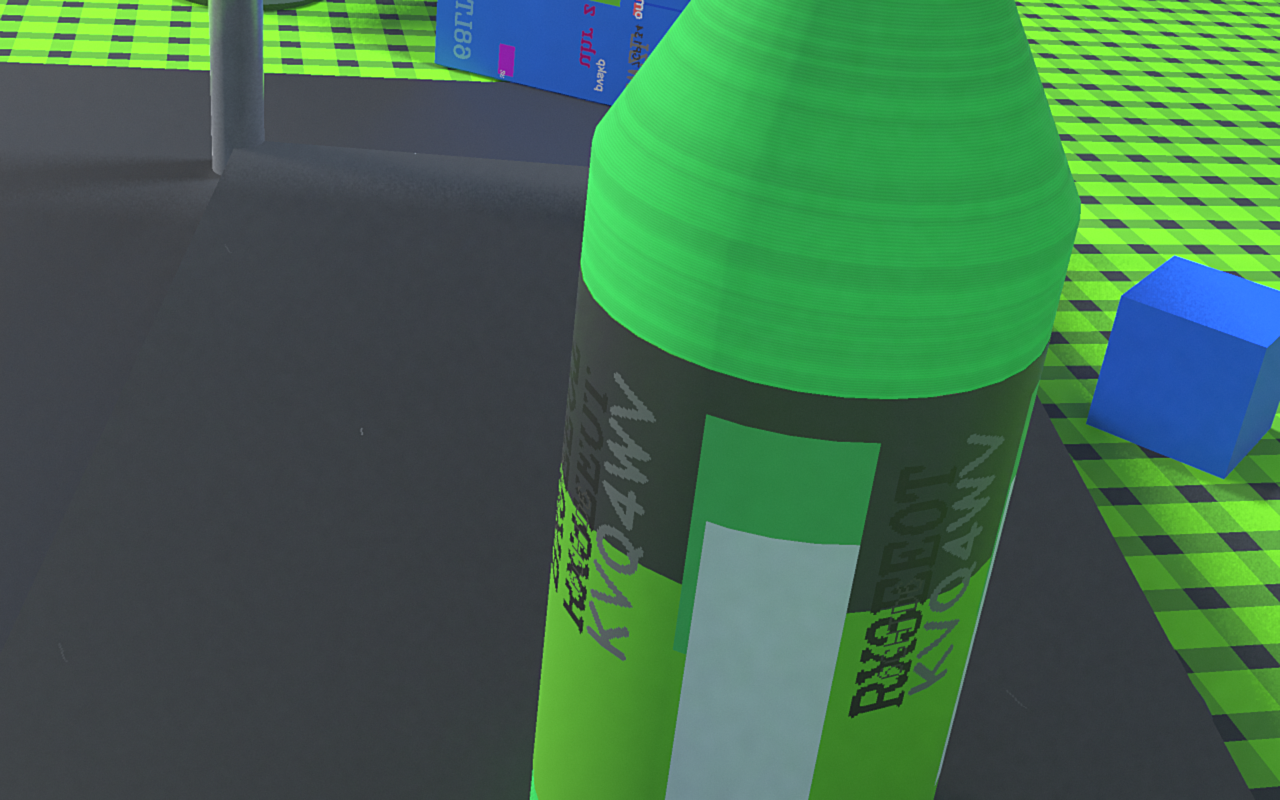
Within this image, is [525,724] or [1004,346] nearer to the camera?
[1004,346]

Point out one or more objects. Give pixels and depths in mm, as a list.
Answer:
- cube [1192,366]: 432 mm

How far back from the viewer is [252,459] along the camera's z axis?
1.230 ft

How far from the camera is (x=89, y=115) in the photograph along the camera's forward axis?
22.81 inches

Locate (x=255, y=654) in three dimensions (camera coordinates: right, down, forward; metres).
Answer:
(-0.074, 0.049, 0.315)

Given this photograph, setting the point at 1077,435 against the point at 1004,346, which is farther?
the point at 1077,435

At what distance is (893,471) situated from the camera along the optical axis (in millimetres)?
209

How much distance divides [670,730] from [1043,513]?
0.603 ft

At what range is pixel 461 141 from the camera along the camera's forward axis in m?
0.595

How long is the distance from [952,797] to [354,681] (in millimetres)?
114

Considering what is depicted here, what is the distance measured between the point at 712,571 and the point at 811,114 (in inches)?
2.46

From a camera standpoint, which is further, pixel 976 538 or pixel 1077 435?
pixel 1077 435

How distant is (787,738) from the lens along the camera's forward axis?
0.229m

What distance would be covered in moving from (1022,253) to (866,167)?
23mm

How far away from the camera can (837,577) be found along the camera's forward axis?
8.50 inches

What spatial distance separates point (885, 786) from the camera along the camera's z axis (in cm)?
24.1

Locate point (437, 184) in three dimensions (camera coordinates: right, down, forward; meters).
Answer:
(-0.066, -0.070, 0.530)

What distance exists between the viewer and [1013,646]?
34.2 cm
